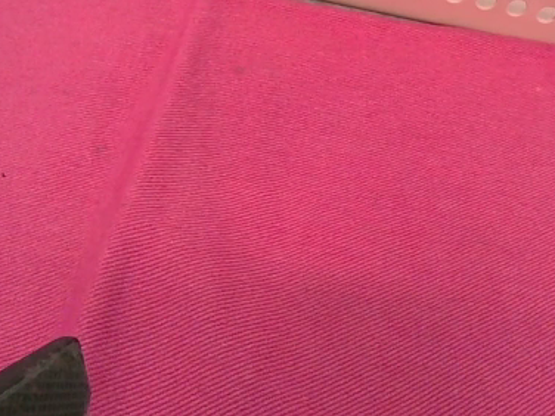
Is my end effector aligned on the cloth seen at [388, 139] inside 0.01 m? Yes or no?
no
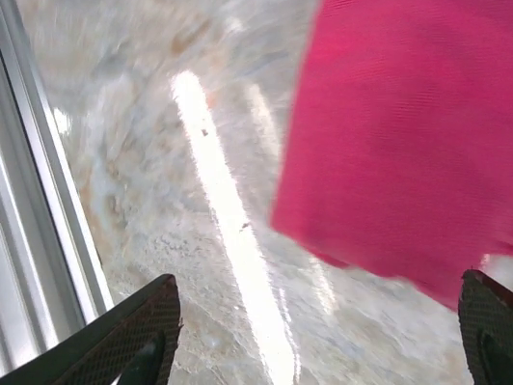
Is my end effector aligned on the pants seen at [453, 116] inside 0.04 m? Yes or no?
no
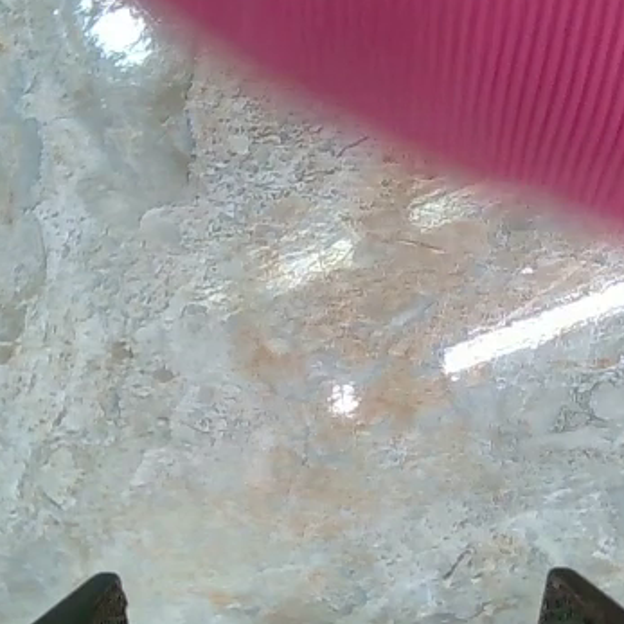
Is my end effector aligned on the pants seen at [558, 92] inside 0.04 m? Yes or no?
no
